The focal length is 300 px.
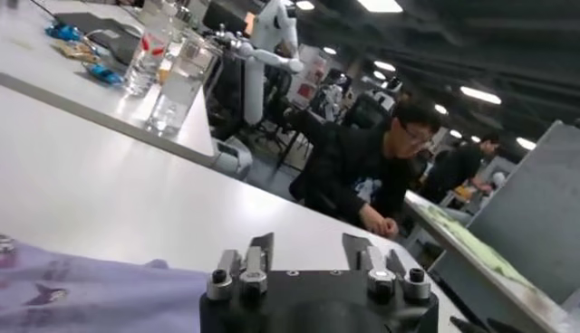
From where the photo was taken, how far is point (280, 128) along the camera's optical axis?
4.309m

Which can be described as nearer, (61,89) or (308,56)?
(61,89)

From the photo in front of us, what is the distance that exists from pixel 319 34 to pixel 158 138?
21.377 ft

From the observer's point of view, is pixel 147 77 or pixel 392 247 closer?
pixel 147 77

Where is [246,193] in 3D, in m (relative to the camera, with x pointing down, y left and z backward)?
(0.043, 0.085, -0.587)

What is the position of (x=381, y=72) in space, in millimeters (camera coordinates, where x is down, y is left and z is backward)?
(-2197, -2025, -6648)

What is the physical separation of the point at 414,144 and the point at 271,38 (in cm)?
136.3

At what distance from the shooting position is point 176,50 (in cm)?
170.4

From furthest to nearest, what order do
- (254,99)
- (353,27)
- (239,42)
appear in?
(353,27), (254,99), (239,42)

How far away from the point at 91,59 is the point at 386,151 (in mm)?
1119

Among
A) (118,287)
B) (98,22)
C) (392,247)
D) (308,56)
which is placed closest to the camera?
(118,287)

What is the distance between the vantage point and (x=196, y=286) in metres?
0.313

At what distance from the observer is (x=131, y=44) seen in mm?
1105

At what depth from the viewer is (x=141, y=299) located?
269mm

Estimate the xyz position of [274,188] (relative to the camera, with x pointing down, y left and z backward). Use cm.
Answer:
(17.3, 16.2, -300.1)

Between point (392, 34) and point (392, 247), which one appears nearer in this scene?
point (392, 247)

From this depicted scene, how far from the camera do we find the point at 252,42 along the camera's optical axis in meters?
2.135

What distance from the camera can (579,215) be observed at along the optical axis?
5.059 ft

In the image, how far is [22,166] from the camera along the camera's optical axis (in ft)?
1.083

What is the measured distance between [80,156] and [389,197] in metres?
1.266

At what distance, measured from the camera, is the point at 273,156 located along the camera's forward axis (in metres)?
3.840

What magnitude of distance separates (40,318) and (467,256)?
4.830 ft

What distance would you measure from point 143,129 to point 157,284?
0.375m
